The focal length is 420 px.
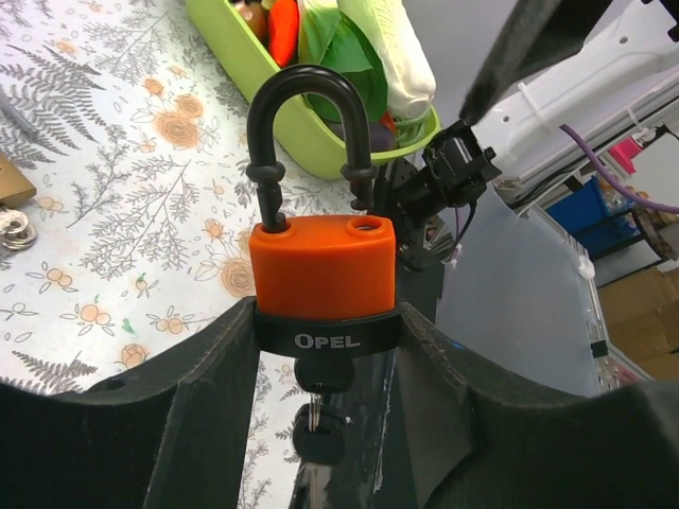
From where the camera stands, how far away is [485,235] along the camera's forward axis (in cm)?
70.3

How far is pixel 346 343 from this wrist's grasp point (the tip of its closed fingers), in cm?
2.4

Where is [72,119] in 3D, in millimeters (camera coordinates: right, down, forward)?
(-225, -121, 358)

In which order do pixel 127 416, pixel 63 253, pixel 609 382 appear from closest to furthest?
pixel 127 416 → pixel 63 253 → pixel 609 382

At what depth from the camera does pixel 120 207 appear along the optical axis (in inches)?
13.66

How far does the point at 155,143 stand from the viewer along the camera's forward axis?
0.398 metres

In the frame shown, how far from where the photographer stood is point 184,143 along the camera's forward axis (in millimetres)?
418

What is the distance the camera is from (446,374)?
82 millimetres

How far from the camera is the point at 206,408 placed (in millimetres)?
80

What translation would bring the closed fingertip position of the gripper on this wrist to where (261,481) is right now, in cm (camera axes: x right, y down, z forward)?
(-5.1, 15.0, 16.1)

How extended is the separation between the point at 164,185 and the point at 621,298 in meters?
2.314

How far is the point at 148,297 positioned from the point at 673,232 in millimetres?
2494

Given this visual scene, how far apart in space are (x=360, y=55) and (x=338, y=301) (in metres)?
0.373

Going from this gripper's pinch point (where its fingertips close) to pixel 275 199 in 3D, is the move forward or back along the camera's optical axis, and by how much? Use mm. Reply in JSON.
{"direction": "back", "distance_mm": 32}

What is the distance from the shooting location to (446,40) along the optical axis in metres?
0.684

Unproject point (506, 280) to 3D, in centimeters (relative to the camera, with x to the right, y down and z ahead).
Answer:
(28.7, 3.6, 67.8)

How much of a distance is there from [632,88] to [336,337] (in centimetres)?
68.8

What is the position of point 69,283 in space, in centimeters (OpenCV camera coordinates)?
(-18.8, 1.8, 29.7)

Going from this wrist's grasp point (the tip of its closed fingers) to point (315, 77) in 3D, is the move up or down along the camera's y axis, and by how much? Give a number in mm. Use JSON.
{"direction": "up", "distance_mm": 63}

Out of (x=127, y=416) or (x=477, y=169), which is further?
(x=477, y=169)

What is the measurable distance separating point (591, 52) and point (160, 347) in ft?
1.558

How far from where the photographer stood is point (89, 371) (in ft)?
0.914

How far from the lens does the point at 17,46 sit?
1.183ft

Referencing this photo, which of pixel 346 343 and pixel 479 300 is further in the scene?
pixel 479 300

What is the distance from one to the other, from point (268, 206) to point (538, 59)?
86mm

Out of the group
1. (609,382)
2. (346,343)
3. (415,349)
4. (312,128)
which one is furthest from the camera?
(609,382)

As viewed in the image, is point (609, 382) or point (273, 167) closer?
point (273, 167)
